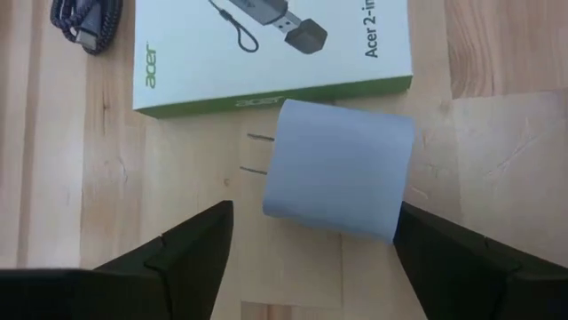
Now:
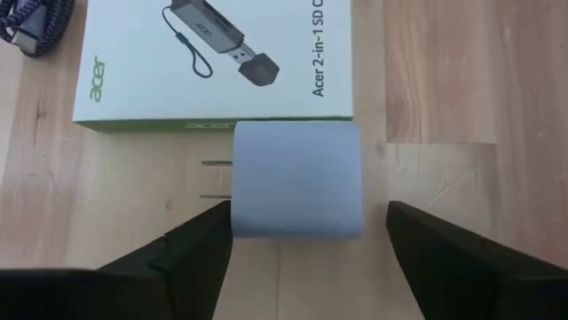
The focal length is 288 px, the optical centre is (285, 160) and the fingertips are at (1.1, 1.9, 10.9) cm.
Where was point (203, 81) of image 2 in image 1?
[250, 56]
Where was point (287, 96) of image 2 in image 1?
[338, 61]
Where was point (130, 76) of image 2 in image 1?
[180, 60]
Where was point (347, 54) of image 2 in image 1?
[402, 6]
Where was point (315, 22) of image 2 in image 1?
out of view
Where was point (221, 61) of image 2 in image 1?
[266, 33]
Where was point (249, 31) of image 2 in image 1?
out of view
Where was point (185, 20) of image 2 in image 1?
out of view
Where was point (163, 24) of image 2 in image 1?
[206, 3]
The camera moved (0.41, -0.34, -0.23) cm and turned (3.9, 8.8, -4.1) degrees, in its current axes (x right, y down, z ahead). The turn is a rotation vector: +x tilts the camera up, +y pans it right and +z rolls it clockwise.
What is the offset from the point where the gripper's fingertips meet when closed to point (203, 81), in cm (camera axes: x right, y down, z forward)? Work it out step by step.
In image 1: (250, 56)
Lens distortion: small
Corrected for the turn = (250, 56) rotated by (-3.9, -8.8, 4.1) degrees = (212, 71)
Parallax in y = 71 − 81 = -10 px
Pixels from centre = 71 − 160 = -89 px
Depth = (focal length × move down − pixels from centre × move ahead) / parallax = (288 × (-0.34) − (-89) × (-0.23)) / (-10) = (-97.92 − 20.47) / (-10) = -118.39 / (-10) = 11.8 cm
Right of the camera = (x − centre x) × depth / focal length = (203 − 285) × 11.8 / 288 = -3.4 cm
Down from the camera = (y − centre y) × depth / focal length = (81 − 160) × 11.8 / 288 = -3.2 cm
From the fingertips = (right, down, depth) − fingertips = (-3.4, -3.2, 11.8) − (1.1, 1.9, 10.9) = (-4.5, -5.1, 0.9) cm
Between the fingers? no
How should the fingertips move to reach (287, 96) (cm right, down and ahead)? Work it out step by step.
In image 1: (338, 61)
Lens distortion: small
Corrected for the turn = (338, 61) rotated by (-3.9, -8.8, 4.1) degrees = (299, 86)
Parallax in x = 299 − 287 = 12 px
Pixels from centre = 299 − 285 = 14 px
Depth = (focal length × move right − pixels from centre × move ahead) / parallax = (288 × 0.41 − 14 × (-0.23)) / 12 = (118.08 − (-3.22)) / 12 = 121.3 / 12 = 10.1 cm
Right of the camera = (x − centre x) × depth / focal length = (287 − 285) × 10.1 / 288 = 0.1 cm
Down from the camera = (y − centre y) × depth / focal length = (96 − 160) × 10.1 / 288 = -2.2 cm
From the fingertips = (right, down, depth) − fingertips = (0.1, -2.2, 10.1) − (1.1, 1.9, 10.9) = (-1.0, -4.1, -0.8) cm
Between the fingers? no
